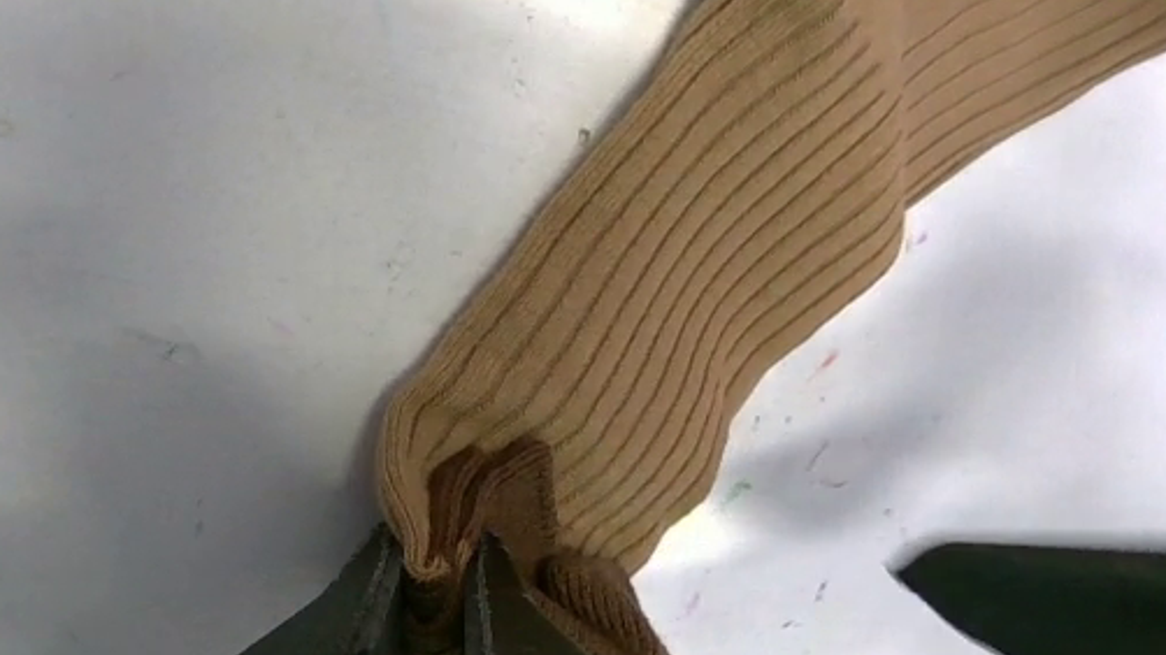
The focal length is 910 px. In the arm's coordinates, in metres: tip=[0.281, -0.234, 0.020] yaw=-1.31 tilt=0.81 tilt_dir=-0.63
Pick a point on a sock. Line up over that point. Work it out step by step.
Sock: at (895, 22)
Going straight down, the gripper lands at: (441, 548)
Gap right in the image ≈ 0.101 m
Gap up in the image ≈ 0.082 m
Image right, in the arm's axes = (cos(yaw), sin(yaw)) = (cos(-1.31), sin(-1.31)) = (0.258, -0.966)
Image up, in the arm's axes = (-sin(yaw), cos(yaw)) = (0.966, 0.258)
Move = gap right × image right + gap up × image up = 0.101 × (0.258, -0.966) + 0.082 × (0.966, 0.258) = (0.105, -0.076) m
Goal = tip + move = (0.281, -0.234) + (0.105, -0.076) = (0.386, -0.310) m
Distance to move = √(0.105² + (-0.076)²) = 0.130 m
Already lined up (within 0.02 m)? 0.130 ≥ 0.02, so no
